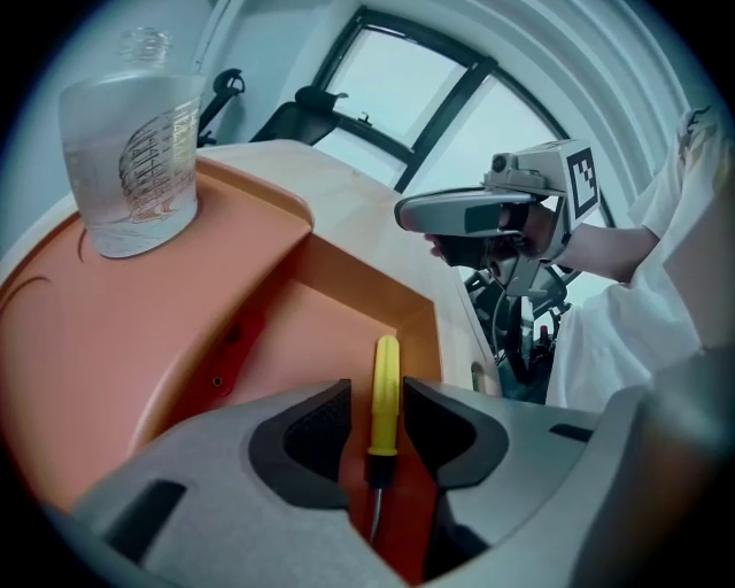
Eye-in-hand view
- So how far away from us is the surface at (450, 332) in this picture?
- About 23.7 cm
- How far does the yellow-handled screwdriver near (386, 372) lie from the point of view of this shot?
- About 13.4 cm
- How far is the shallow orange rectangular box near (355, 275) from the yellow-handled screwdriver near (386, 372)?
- About 8.4 cm
